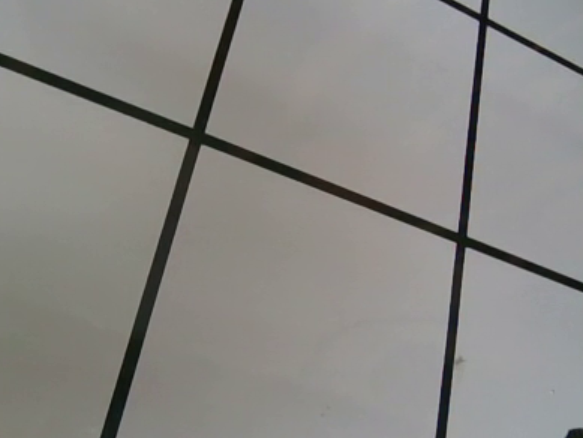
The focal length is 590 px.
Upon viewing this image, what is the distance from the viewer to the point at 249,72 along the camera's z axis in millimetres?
196

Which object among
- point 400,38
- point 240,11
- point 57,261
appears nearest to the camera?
point 57,261

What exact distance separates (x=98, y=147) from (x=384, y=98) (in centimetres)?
10.4

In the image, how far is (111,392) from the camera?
0.491 feet

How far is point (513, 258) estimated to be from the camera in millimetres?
219

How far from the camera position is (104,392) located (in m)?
0.15

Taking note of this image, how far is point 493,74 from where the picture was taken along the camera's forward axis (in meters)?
0.24

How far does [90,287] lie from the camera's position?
15.5 centimetres

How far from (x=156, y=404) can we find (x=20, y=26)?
114 mm

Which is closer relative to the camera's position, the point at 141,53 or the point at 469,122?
the point at 141,53

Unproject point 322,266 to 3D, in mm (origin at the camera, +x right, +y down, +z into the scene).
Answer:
(10, 15, 186)

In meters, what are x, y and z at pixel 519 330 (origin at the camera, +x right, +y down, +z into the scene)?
(0.080, 0.039, 0.210)

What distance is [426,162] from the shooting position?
8.49 inches

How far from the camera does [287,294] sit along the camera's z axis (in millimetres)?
178

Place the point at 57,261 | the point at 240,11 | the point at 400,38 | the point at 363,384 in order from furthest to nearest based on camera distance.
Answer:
1. the point at 400,38
2. the point at 240,11
3. the point at 363,384
4. the point at 57,261

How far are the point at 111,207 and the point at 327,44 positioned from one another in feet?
0.33

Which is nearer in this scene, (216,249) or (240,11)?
(216,249)

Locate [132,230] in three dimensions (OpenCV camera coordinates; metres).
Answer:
(-0.045, 0.003, 0.165)

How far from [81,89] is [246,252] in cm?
6.8

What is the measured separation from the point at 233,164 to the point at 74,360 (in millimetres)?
74

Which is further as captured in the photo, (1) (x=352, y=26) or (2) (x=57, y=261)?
(1) (x=352, y=26)

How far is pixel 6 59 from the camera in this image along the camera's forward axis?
0.16m

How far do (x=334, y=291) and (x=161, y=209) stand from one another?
0.194ft
